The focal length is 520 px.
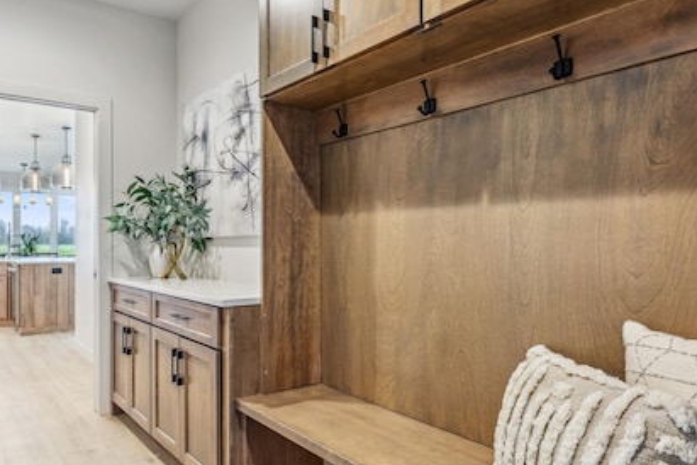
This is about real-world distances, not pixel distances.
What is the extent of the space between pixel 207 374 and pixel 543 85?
64.3 inches

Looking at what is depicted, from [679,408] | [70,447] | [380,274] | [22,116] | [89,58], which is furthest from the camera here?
[22,116]

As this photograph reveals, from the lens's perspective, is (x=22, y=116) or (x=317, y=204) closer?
(x=317, y=204)

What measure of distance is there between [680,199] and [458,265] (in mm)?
629

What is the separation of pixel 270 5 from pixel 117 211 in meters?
1.93

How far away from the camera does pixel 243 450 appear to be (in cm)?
206

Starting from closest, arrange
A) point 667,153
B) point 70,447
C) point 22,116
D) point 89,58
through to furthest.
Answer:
point 667,153, point 70,447, point 89,58, point 22,116

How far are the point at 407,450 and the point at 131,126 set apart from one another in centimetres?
280

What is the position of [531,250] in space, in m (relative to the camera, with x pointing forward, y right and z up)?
(1.57, 0.51, -0.05)

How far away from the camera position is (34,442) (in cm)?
272

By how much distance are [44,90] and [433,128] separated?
255 centimetres

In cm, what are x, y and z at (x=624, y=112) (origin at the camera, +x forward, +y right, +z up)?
(138, 67, 30)

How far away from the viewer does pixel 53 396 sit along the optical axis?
3519 millimetres

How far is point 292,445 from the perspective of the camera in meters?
2.23

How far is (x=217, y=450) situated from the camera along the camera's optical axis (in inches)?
81.8

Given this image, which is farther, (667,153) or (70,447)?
(70,447)

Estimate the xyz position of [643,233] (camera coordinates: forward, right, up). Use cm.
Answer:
(135, 70, 0)

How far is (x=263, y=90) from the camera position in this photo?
6.72ft

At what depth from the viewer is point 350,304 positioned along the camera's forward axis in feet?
6.98

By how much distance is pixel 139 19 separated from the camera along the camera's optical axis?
3.44 m

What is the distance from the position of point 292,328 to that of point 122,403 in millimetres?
1546

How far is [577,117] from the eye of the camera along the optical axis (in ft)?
4.81

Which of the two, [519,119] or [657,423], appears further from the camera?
[519,119]
